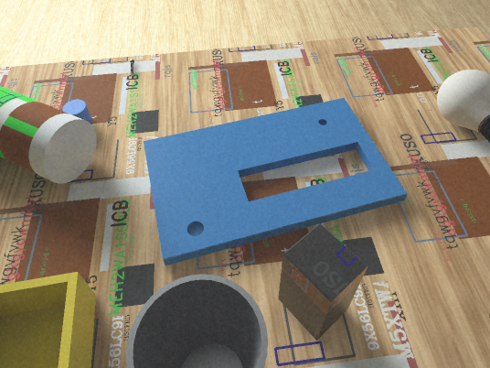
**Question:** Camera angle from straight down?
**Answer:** About 36 degrees

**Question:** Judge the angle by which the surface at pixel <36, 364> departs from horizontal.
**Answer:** About 0 degrees

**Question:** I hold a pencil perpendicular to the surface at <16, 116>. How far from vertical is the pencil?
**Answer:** About 10 degrees

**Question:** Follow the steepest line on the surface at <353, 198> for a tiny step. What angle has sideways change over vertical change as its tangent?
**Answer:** About 90 degrees

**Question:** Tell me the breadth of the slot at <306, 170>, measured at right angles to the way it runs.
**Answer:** About 0.033 m

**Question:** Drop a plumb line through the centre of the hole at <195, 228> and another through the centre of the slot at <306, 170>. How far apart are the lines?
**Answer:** About 0.105 m

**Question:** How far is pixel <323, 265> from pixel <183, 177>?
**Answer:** About 0.156 m

